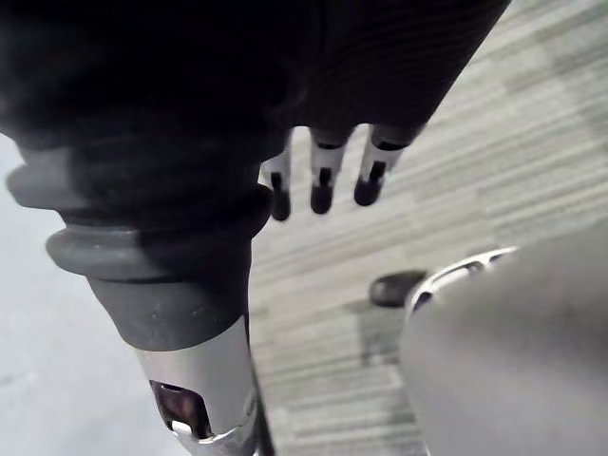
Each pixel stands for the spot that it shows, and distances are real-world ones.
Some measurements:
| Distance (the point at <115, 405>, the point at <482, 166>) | 27.3 inches |
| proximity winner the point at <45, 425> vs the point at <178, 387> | the point at <178, 387> |
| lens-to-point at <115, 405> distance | 14.9 inches |
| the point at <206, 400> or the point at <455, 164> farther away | the point at <455, 164> |
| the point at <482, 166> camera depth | 20.8 inches |
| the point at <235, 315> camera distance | 2.9 inches |
